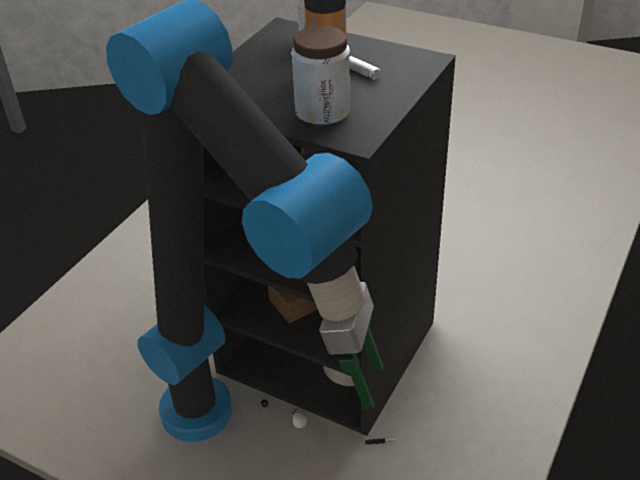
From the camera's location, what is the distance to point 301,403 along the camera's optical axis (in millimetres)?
1510

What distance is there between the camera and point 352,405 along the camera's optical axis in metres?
1.503

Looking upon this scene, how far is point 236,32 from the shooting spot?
13.021ft

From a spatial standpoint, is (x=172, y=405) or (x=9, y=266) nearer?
(x=172, y=405)

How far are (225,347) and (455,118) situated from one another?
3.437 feet

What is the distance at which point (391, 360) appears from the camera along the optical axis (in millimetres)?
1462

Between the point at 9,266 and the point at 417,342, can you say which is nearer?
the point at 417,342

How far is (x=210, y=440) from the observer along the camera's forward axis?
146.9 cm

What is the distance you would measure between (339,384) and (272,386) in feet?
0.420

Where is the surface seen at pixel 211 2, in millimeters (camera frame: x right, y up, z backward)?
(-518, 1133, -3855)

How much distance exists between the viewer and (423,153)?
50.09 inches

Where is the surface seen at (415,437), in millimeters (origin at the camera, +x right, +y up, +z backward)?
(172, -357, -1459)

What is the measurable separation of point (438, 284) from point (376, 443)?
43.9 centimetres

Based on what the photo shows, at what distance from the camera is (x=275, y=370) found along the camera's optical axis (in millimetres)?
1573

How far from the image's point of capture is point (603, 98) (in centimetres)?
231.4

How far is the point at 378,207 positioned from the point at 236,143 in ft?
1.040

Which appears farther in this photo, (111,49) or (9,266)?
(9,266)
